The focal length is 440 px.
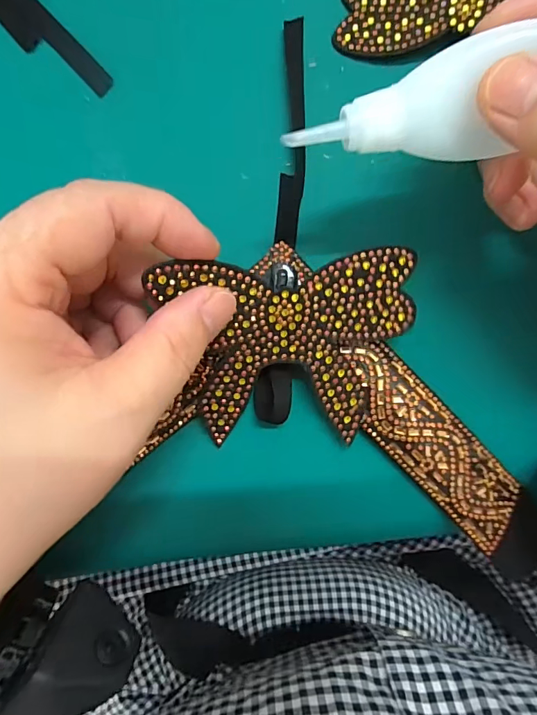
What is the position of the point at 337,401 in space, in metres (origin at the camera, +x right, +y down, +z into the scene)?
(0.027, 0.017, 0.174)

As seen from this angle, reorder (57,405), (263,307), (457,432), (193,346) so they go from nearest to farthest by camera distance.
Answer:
(57,405)
(193,346)
(263,307)
(457,432)

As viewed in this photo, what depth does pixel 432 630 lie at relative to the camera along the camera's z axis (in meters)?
0.304

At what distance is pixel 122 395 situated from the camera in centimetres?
11.6

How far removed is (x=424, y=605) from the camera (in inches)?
12.39

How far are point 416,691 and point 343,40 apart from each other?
263 millimetres

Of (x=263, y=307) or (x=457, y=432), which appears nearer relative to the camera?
(x=263, y=307)

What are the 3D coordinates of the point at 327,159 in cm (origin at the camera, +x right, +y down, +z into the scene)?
(2.4, -8.1, 18.0)

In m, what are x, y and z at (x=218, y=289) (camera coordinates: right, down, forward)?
(-0.016, -0.021, 0.139)

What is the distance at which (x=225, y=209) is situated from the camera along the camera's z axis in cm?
18.8

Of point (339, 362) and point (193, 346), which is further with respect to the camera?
point (339, 362)

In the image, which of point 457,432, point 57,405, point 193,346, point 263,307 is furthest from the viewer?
point 457,432

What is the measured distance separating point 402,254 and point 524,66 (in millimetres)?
60

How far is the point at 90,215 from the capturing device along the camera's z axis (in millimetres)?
110

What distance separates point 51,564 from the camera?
17.0 cm

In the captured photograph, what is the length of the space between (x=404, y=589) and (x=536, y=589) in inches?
3.86

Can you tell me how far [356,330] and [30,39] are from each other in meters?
0.174

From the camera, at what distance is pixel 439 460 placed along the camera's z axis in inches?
6.93

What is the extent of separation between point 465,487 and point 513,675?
8.5cm

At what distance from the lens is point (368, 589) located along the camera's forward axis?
312 millimetres

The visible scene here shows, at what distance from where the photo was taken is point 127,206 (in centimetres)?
11.8

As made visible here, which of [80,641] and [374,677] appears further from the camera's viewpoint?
[374,677]

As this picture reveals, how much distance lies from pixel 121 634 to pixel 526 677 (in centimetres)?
16.7
